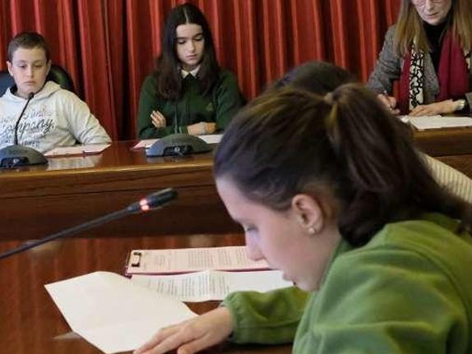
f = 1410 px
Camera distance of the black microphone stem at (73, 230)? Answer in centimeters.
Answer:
177.5 cm
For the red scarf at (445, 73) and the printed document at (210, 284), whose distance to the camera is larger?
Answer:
the red scarf
